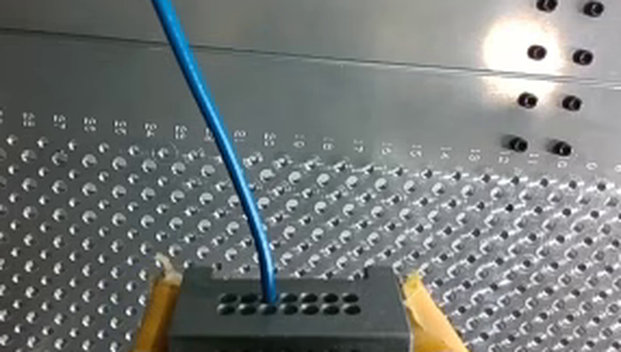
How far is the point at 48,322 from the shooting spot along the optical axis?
1.526 feet

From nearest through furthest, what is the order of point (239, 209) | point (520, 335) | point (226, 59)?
point (226, 59), point (239, 209), point (520, 335)

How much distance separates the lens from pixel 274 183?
44.8cm

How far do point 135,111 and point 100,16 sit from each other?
63mm

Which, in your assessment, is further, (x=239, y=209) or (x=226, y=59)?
(x=239, y=209)

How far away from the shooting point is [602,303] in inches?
19.16

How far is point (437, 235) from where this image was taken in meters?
0.47

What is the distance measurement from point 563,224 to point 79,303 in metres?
0.35

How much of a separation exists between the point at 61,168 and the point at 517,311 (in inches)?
13.44

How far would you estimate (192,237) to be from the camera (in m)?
0.46

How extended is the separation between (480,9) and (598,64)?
3.40 inches

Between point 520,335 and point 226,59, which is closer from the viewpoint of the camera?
point 226,59

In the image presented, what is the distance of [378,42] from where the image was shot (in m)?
0.43

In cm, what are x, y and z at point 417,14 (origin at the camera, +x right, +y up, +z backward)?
(6.8, 10.2, -42.5)

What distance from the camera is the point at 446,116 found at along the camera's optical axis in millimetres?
443

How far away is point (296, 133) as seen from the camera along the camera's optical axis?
0.44 meters

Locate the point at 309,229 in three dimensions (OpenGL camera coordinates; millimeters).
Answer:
(-1, -37, -458)

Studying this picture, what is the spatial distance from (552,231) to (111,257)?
0.31m

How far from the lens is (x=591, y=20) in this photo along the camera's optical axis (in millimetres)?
433

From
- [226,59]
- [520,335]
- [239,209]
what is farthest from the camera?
[520,335]

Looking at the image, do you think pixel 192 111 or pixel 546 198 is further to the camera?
pixel 546 198

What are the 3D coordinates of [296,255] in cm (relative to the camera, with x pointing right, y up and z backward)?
(-1.0, -5.6, -46.3)

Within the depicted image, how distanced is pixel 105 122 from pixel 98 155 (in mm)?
23
